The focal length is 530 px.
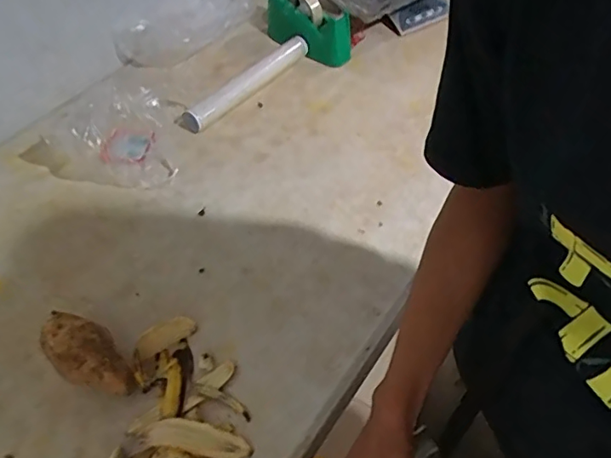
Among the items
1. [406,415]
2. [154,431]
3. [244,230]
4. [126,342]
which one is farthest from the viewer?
[244,230]

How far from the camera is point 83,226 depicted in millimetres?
800

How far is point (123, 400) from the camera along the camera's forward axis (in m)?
0.618

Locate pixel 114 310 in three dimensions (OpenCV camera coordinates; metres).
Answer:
(-0.252, 0.107, 0.695)

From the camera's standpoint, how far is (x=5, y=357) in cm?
65.5

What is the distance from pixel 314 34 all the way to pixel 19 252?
0.666 m

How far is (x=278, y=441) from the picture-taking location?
0.579 meters

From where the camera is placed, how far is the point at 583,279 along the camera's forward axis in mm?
378

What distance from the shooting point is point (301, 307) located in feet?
2.264

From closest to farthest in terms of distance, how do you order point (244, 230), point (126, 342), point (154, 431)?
1. point (154, 431)
2. point (126, 342)
3. point (244, 230)

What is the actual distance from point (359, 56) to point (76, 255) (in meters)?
0.661

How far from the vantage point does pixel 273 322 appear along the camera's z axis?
67.8 centimetres

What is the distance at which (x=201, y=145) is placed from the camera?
2.974 feet

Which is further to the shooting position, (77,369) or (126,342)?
(126,342)

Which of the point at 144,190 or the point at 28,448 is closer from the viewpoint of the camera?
the point at 28,448

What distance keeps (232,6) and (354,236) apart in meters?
0.644

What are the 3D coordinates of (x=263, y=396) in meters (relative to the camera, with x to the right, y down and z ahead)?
(-0.049, 0.195, 0.614)

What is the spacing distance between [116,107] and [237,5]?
43.5 cm

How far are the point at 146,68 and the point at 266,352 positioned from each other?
629mm

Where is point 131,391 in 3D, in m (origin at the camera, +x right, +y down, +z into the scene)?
(-0.205, 0.191, 0.621)

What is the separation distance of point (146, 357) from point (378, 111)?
586mm

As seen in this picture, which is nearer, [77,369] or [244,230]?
[77,369]

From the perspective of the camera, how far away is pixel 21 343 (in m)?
0.668
